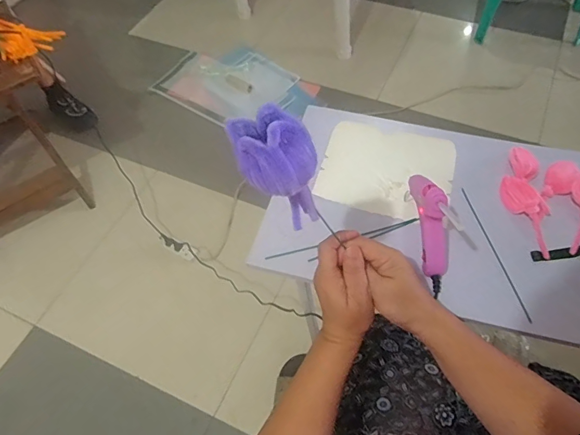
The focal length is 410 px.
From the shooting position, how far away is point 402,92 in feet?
5.143

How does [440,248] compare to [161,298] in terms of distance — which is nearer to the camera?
[440,248]

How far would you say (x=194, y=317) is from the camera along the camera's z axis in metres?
1.205

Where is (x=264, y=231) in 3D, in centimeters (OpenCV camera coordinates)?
(-3.1, 1.8, 51.6)

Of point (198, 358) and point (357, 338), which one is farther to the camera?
point (198, 358)

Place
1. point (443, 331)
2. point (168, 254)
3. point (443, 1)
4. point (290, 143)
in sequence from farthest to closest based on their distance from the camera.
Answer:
point (443, 1)
point (168, 254)
point (443, 331)
point (290, 143)

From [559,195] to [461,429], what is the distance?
0.347 m

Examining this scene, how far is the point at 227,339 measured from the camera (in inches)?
45.69

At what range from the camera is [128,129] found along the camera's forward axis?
5.321 ft

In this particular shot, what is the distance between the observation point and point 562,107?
1.401 meters

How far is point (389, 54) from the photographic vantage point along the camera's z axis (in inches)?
63.18

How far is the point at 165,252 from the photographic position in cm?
127.4

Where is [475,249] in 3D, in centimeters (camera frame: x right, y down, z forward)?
(23.1, 4.0, 49.5)

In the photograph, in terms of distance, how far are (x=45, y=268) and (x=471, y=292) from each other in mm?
1269

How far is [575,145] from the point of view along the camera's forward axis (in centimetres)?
137.0

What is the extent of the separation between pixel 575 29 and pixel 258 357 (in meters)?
1.675

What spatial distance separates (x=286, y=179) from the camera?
0.288 m

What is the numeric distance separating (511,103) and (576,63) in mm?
356

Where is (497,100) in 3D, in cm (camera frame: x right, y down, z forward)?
(72.7, -41.1, 138.6)

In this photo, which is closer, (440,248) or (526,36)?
(440,248)

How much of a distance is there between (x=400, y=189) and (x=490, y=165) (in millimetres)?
131

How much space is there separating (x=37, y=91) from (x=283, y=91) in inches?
35.49

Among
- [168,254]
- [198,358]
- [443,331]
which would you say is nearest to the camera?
[443,331]
